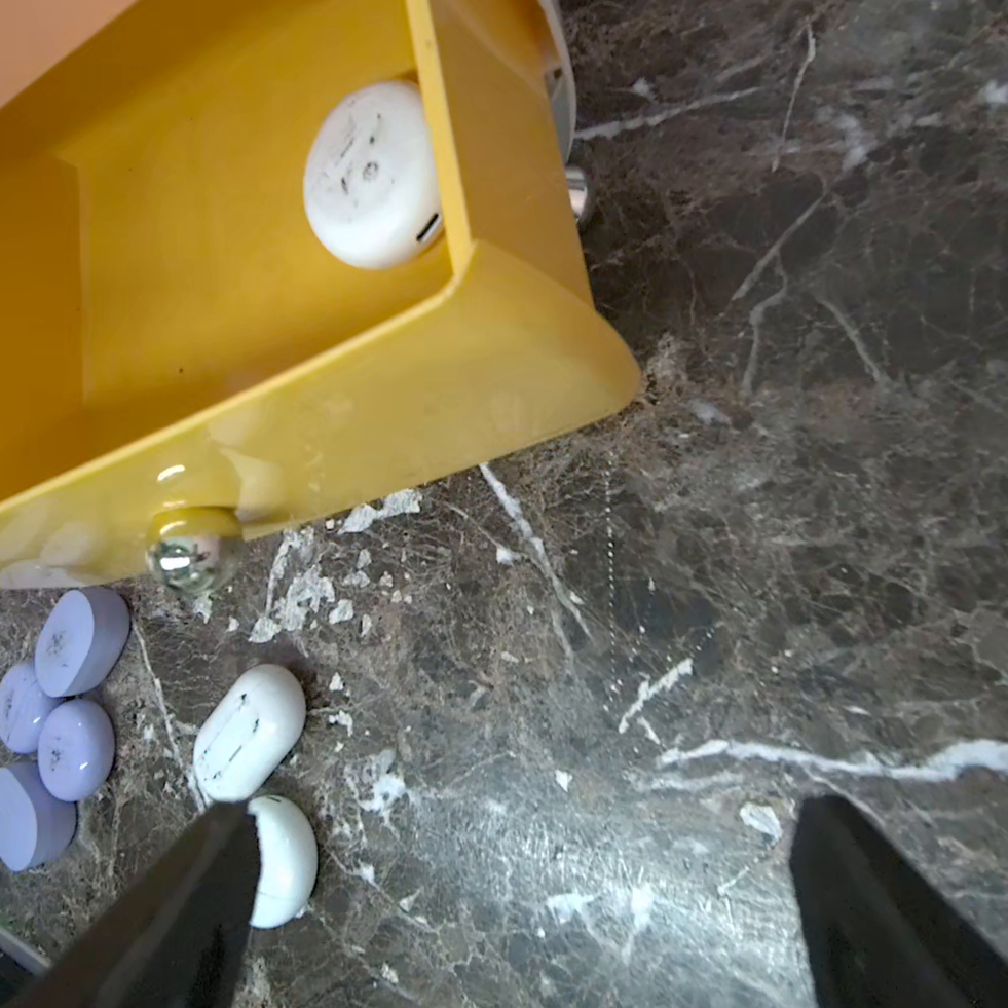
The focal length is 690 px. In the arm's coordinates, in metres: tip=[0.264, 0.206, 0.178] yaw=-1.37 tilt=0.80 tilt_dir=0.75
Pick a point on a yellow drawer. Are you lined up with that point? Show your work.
Yellow drawer: pixel (115, 350)
Spot straight below the gripper: (744, 695)
Offset right in the picture ~ -0.203 m
Offset up in the picture ~ 0.114 m
Picture right, in the arm's axes = (cos(yaw), sin(yaw)) = (cos(-1.37), sin(-1.37)) = (0.199, -0.980)
Picture up, in the arm's axes = (-sin(yaw), cos(yaw)) = (0.980, 0.199)
Move = offset right * picture right + offset up * picture up = -0.203 * (0.199, -0.980) + 0.114 * (0.980, 0.199) = (0.071, 0.222) m
Target = tip + move = (0.264, 0.206) + (0.071, 0.222) = (0.335, 0.428) m
Length of the move = sqrt(0.071**2 + 0.222**2) = 0.233 m
Lined up (within 0.02 m)? 0.233 >= 0.02, so no
